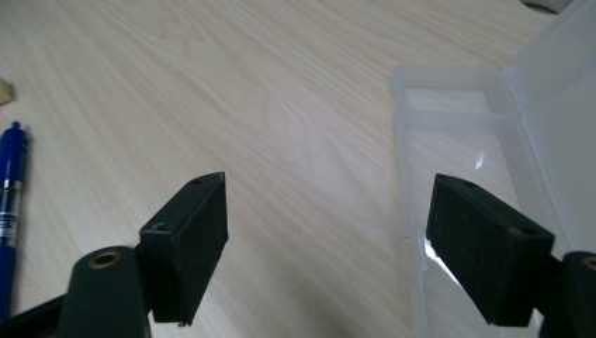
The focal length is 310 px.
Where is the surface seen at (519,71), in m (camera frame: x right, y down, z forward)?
(0.144, -0.064, 0.196)

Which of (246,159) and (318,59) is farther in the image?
(318,59)

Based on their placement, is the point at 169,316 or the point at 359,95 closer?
the point at 169,316

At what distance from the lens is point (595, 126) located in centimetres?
14.9

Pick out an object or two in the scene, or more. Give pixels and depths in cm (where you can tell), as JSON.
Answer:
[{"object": "clear plastic box", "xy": [484, 161]}, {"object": "desk", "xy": [281, 106], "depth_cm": 21.9}]

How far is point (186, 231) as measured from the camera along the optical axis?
0.225 feet

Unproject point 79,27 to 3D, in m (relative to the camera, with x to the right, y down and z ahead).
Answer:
(-0.197, -0.129, 0.275)

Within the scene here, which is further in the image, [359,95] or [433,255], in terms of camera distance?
[359,95]

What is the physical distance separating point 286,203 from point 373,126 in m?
0.081

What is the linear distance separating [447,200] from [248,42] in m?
0.221

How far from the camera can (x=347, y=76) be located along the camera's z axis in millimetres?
233

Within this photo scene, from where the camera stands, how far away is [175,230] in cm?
6.6

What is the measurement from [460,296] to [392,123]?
0.368 ft

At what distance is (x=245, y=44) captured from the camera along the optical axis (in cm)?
25.6

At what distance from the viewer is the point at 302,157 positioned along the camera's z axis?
19.6cm

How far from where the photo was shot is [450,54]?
9.57 inches

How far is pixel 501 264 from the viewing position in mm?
70

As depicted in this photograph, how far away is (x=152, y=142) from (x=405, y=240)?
171 millimetres
